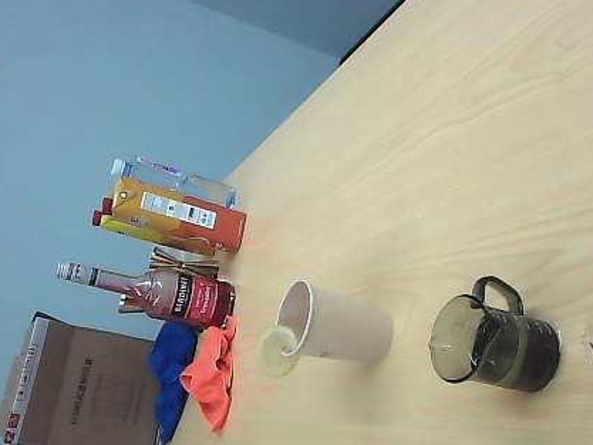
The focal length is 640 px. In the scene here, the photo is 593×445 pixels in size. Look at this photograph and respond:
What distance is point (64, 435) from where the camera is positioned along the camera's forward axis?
4.035 feet

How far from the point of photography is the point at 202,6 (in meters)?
2.476

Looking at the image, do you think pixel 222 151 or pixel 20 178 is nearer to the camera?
pixel 20 178

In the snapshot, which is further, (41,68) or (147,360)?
(41,68)

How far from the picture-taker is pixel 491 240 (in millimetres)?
513

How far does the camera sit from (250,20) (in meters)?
2.508

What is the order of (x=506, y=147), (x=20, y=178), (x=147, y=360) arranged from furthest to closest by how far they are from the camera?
(x=20, y=178) > (x=147, y=360) > (x=506, y=147)

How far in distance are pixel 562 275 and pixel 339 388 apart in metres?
0.295

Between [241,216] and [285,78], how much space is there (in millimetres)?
1538

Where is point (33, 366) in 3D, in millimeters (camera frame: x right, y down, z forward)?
(-504, 275, 1205)

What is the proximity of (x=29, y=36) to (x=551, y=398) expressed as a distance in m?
2.209

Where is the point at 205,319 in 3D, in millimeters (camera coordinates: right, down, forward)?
(-148, 158, 1041)

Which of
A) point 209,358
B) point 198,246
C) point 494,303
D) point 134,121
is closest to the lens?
point 494,303

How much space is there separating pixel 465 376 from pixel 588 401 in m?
0.070

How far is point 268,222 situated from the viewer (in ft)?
3.270

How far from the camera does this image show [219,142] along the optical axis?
93.18 inches

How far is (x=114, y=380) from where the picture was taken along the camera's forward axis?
4.215ft

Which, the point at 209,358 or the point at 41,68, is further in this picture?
the point at 41,68

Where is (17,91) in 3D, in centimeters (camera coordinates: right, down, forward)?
(-92.2, -43.2, 213.2)

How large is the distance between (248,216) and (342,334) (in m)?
0.543

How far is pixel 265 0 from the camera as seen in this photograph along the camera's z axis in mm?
2390

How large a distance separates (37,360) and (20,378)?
0.046 metres

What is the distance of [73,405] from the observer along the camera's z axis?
124.6 centimetres
